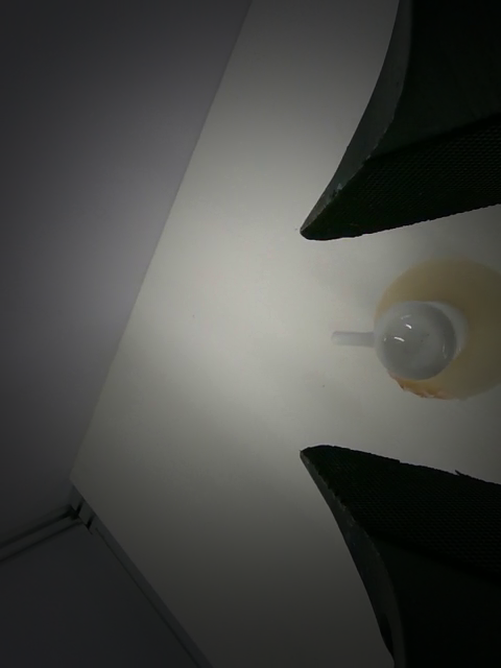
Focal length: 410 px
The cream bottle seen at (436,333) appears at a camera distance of 0.15 m.
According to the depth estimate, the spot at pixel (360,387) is 0.36 m from the camera.
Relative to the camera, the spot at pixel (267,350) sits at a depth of 0.41 m.
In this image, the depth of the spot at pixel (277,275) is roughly 0.40 m.
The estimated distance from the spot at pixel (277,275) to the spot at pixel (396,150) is 0.31 m.
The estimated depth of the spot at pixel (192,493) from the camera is 0.48 m.
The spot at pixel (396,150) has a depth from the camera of 0.08 m.
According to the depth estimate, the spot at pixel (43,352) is 0.44 m from the camera.
